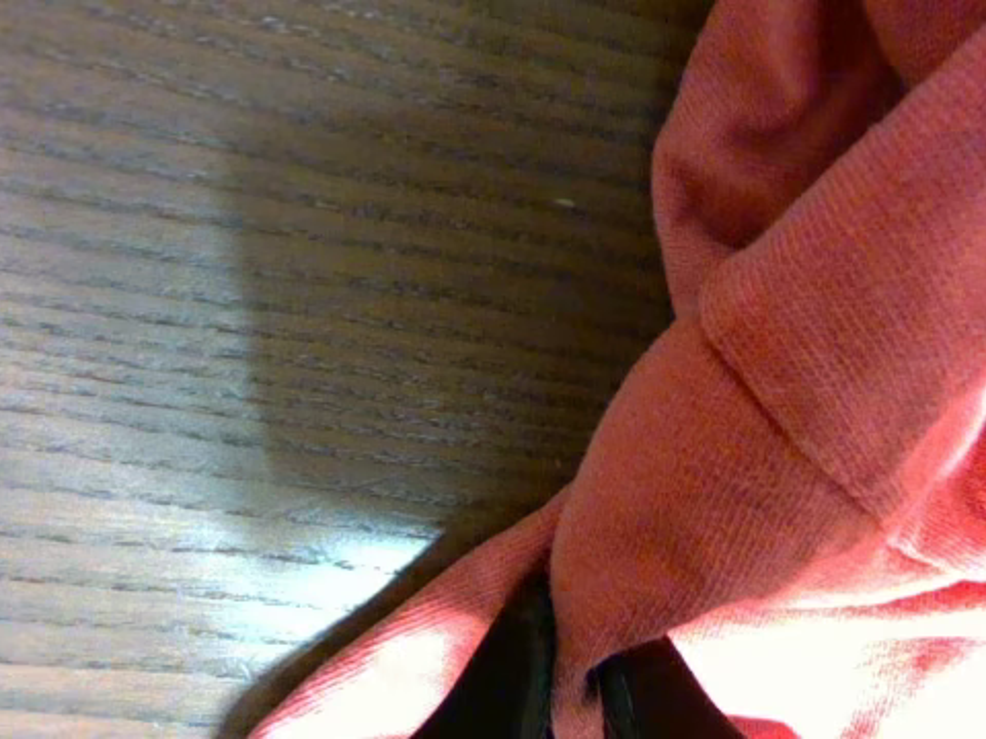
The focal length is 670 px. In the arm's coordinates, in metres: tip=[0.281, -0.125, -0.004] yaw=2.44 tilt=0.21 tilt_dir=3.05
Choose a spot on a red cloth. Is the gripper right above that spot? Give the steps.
Red cloth: pixel (892, 501)
Where the gripper would land: (569, 607)
Offset right in the image ≈ 0.040 m
Offset up in the image ≈ 0.019 m
Image right, in the arm's axes = (cos(yaw), sin(yaw)) = (cos(2.44), sin(2.44)) = (-0.764, 0.645)
Image up, in the arm's axes = (-sin(yaw), cos(yaw)) = (-0.645, -0.764)
Move = offset right × image right + offset up × image up = 0.040 × (-0.764, 0.645) + 0.019 × (-0.645, -0.764) = (-0.043, 0.011) m
Goal = tip + move = (0.281, -0.125) + (-0.043, 0.011) = (0.238, -0.114) m
Distance to move = √((-0.043)² + 0.011²) = 0.044 m
Lined up (within 0.02 m)? 0.044 ≥ 0.02, so no
